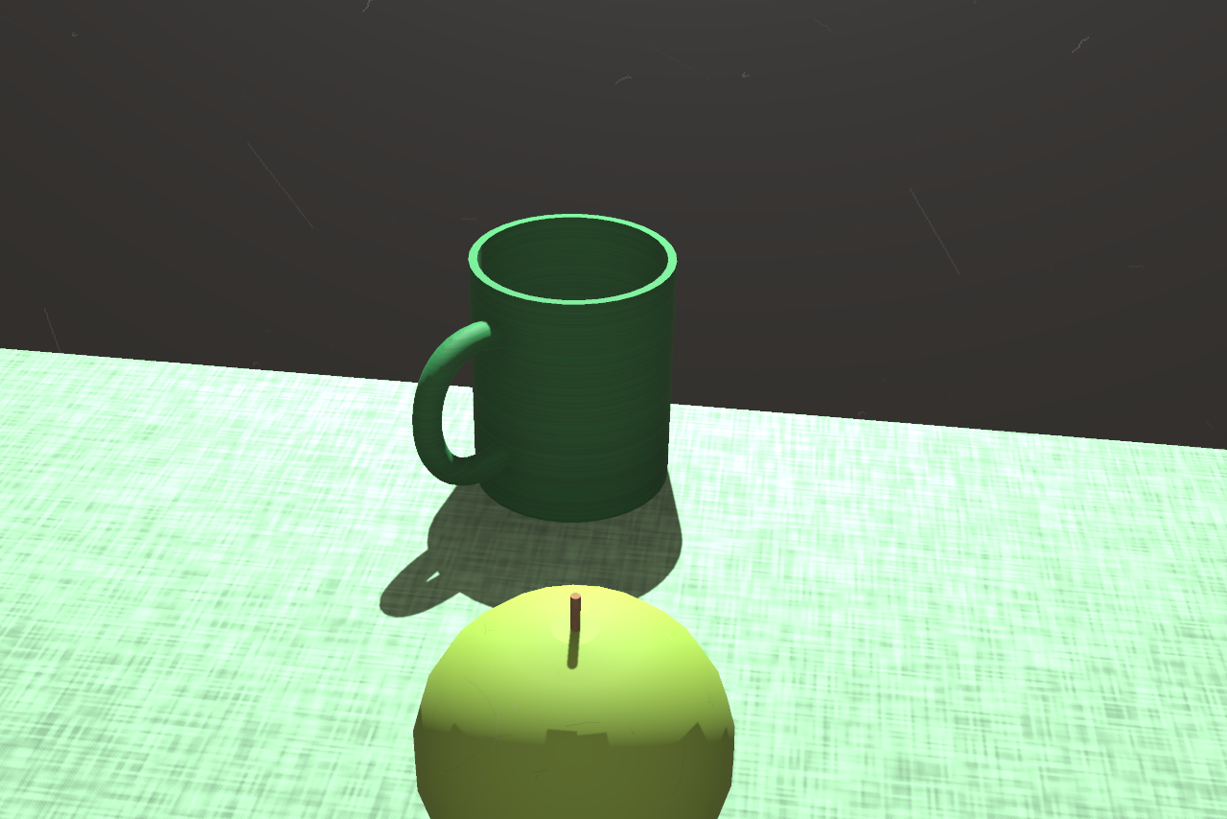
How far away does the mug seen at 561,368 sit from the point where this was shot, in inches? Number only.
19.8
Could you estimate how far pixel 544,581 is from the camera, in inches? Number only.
19.9
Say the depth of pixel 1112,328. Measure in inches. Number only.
28.6
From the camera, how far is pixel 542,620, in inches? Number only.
14.6
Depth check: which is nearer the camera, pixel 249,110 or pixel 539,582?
pixel 539,582
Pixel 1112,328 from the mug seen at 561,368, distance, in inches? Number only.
13.5
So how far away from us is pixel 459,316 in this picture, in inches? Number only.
30.3
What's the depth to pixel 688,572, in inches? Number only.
20.2
